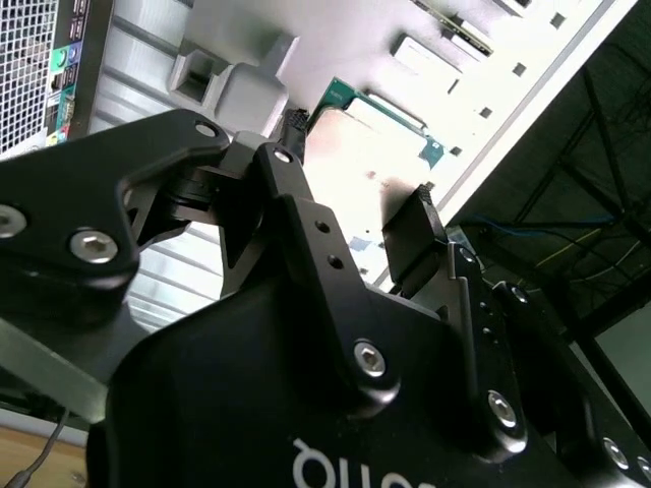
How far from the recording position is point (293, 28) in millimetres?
298

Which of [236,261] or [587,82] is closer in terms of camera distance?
[236,261]

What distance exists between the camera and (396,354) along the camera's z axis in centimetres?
7.2

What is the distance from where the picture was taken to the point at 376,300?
0.094m

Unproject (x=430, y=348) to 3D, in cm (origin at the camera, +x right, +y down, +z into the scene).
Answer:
(2.4, 2.4, 9.0)

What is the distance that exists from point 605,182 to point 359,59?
1271 mm

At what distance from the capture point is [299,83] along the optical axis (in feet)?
1.052

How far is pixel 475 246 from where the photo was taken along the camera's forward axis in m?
1.407

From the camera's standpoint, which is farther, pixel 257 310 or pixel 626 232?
pixel 626 232

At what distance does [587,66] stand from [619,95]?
0.472 feet

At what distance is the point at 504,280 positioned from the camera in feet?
4.914

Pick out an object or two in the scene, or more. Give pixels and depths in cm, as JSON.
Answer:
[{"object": "cpu", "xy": [357, 141], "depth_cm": 13.9}]

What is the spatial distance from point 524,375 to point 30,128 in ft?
1.080

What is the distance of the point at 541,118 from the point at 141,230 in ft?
4.242

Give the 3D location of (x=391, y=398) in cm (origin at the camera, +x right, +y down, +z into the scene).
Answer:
(1.1, 2.5, 6.6)

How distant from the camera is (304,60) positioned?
1.018 feet

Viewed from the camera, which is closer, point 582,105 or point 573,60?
point 573,60

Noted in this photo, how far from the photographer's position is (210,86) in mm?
285
